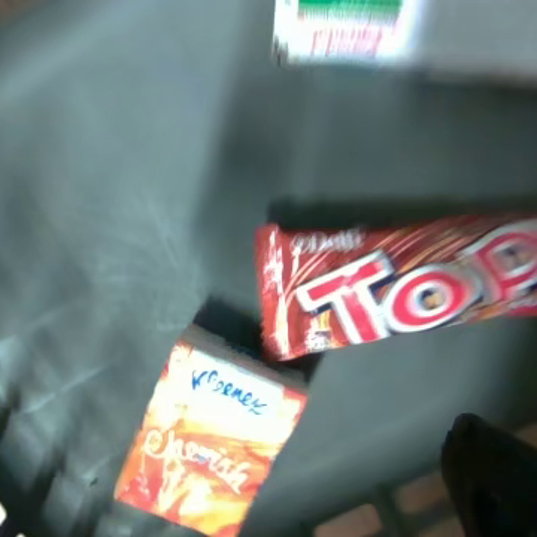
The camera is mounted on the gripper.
**is the orange packet seen at (208, 446) down or up from the grey basket seen at (57, 224) in the frame**
down

**The grey basket seen at (57, 224) is where the orange packet seen at (208, 446) has to end up. Which way does it move, left or right?**
left

**Hey, is the red top bar seen at (460, 284) at most 8 cm away from the gripper's fingertips if you measure in a straight line? Reply YES or NO.**
NO

**moving the gripper 10 cm forward: do the fingertips end up past the orange packet seen at (208, 446)? Reply YES or NO.**
YES

**If the camera-carrying gripper advances 5.3 cm, do the fingertips stop short of the point even with the grey basket seen at (57, 224)? Reply YES or NO.**
YES

